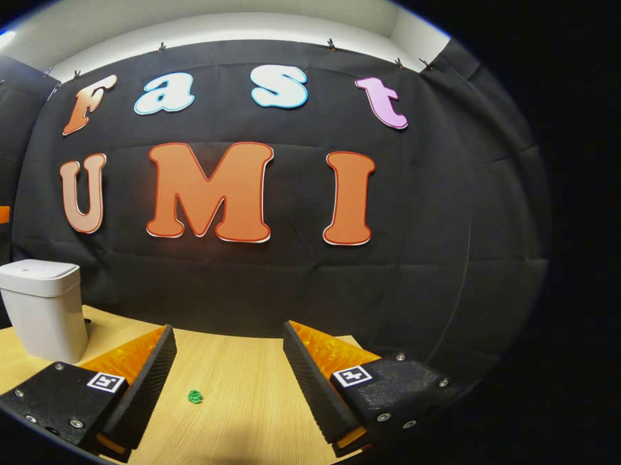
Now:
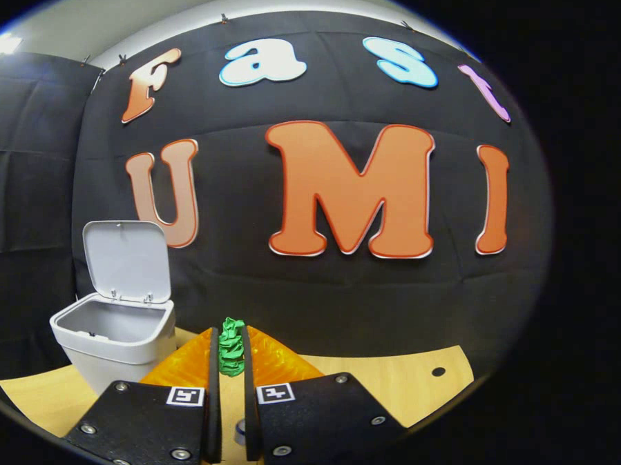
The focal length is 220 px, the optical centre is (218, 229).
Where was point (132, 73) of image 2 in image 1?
[79, 91]
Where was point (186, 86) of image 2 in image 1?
[111, 110]
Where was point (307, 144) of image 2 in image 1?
[174, 159]
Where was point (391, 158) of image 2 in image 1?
[233, 167]
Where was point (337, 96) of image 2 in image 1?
[207, 123]
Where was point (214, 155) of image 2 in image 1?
[119, 165]
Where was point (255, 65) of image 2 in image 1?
[160, 98]
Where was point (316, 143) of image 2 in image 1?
[180, 159]
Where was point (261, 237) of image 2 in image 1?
[143, 224]
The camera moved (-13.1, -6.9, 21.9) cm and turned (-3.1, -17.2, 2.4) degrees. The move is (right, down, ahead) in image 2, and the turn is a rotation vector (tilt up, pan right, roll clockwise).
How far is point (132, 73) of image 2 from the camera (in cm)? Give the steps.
Match in image 1: (79, 91)
Lens distortion: too large to triangulate
Estimated depth ≈ 62.1 cm
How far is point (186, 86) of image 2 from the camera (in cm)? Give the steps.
Match in image 1: (111, 110)
Lens distortion: too large to triangulate
Estimated depth ≈ 52.7 cm
